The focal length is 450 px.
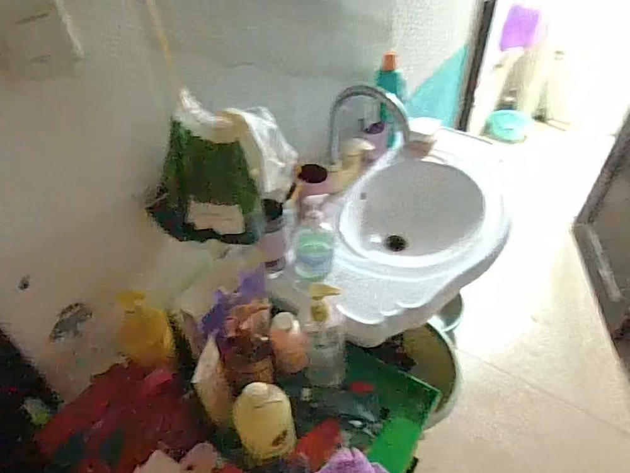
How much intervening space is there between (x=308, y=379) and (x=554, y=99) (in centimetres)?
240.4

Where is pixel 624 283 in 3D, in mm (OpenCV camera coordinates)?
(1118, 170, 1628)

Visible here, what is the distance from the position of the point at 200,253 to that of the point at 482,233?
24.71 inches

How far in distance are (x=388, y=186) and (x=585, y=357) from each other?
3.142 ft

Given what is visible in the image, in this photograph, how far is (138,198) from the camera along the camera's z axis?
75.5 cm

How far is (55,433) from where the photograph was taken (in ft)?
2.131

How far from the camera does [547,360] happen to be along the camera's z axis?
1.524 meters

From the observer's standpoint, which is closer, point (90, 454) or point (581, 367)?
point (90, 454)

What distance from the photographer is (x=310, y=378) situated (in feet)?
2.675

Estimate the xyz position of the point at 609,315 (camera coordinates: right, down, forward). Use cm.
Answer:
(110.8, 29.7, 169.3)

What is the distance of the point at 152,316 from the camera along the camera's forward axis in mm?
735

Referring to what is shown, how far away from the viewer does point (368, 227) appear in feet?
3.942

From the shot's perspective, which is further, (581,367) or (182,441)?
(581,367)

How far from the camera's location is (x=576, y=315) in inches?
66.97

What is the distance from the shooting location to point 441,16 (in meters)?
1.525

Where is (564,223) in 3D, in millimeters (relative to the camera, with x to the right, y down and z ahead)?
(1256, -65, 2262)

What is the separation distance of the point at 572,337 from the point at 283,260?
1.238m

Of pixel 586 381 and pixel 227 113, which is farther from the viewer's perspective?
pixel 586 381

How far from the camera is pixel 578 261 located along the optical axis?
190.3 cm

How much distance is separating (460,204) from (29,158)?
973 millimetres

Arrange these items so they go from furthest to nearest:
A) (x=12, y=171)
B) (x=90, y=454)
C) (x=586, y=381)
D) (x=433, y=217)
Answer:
(x=586, y=381) → (x=433, y=217) → (x=90, y=454) → (x=12, y=171)

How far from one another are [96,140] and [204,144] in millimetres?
170

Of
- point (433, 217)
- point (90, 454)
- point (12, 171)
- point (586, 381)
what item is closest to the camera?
point (12, 171)
